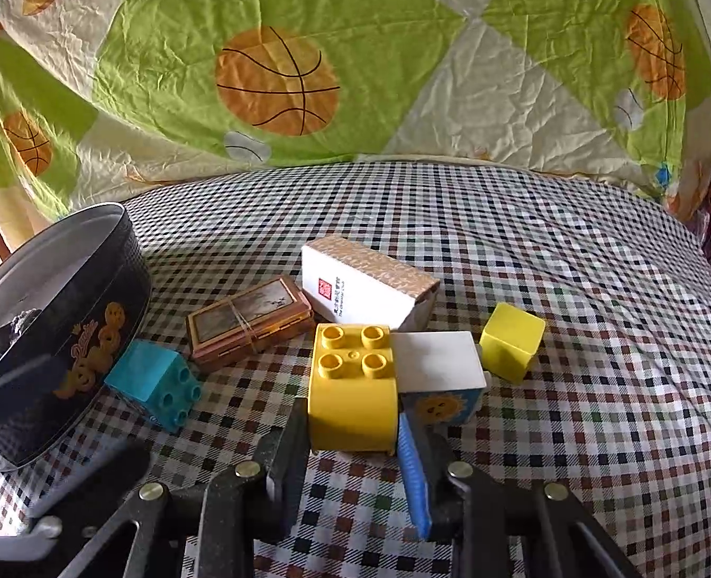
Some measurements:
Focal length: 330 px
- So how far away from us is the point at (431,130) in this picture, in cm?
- Around 38 cm
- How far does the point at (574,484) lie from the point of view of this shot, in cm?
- Around 10 cm
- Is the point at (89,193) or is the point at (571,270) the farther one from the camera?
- The point at (89,193)
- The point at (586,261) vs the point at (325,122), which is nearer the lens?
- The point at (586,261)
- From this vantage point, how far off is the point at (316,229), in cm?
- Around 29 cm
